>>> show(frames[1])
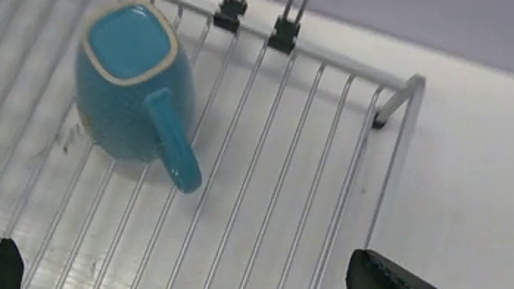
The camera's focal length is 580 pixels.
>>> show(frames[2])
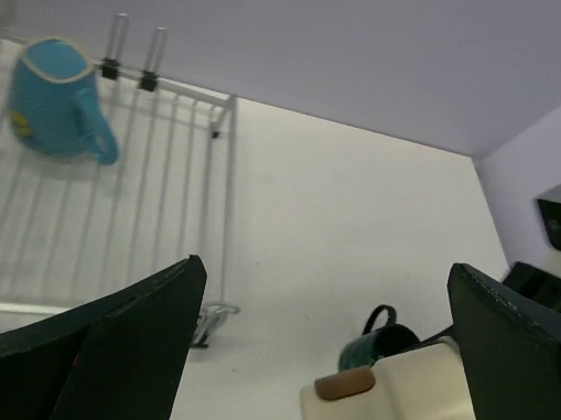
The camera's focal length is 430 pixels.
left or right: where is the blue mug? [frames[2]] left
